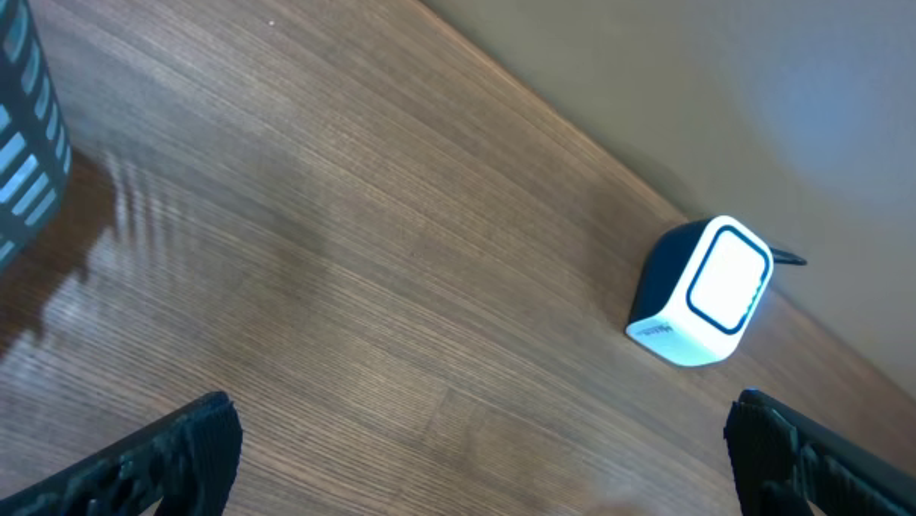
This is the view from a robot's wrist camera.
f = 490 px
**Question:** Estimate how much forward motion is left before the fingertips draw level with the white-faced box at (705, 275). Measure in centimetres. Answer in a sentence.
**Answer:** For the fingertips to be even with the white-faced box at (705, 275), the arm must advance 30.0 centimetres.

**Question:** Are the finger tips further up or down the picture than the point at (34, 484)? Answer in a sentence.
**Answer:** In the picture, the finger tips appear further up.

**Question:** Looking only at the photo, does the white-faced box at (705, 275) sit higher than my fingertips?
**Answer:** Yes.

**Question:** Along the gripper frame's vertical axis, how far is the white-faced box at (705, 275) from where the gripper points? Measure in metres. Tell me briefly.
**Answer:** It's 0.139 metres down in the gripper's frame.

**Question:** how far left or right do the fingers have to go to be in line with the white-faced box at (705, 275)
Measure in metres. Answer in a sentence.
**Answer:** Centering the tool tip on the white-faced box at (705, 275) calls for a sideways translation of 0.191 metres to the right.

